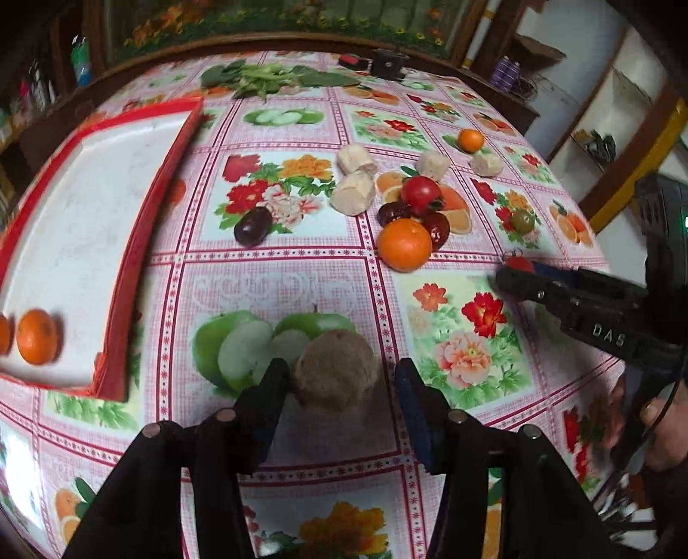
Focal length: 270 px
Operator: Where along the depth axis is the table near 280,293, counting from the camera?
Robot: Approx. 14.4 cm
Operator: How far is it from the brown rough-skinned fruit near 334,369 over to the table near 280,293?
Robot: Approx. 5.9 cm
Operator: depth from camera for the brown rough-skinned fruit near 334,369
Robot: Approx. 10.4 cm
